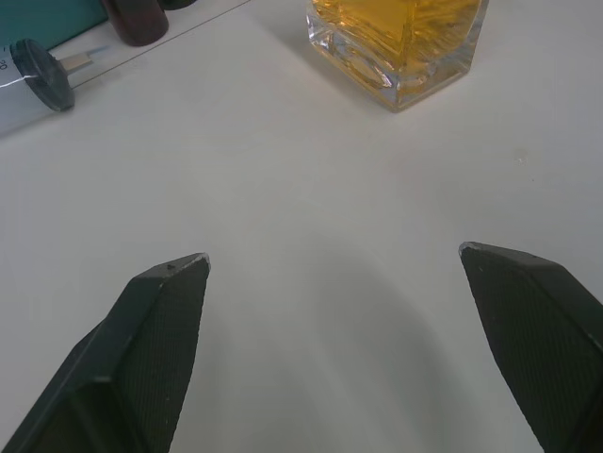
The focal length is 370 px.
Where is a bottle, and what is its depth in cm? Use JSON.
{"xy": [402, 49], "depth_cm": 17.3}
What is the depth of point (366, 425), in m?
0.12
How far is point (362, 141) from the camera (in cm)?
18.9
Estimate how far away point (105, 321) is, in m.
0.06
